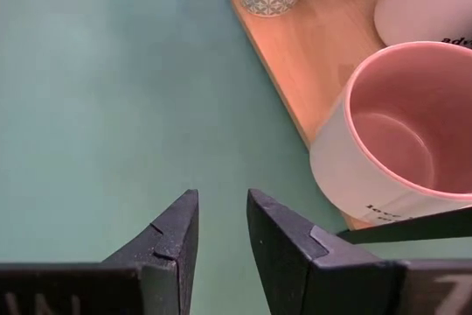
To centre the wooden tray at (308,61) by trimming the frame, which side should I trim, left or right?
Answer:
left
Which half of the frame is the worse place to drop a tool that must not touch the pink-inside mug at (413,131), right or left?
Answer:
right
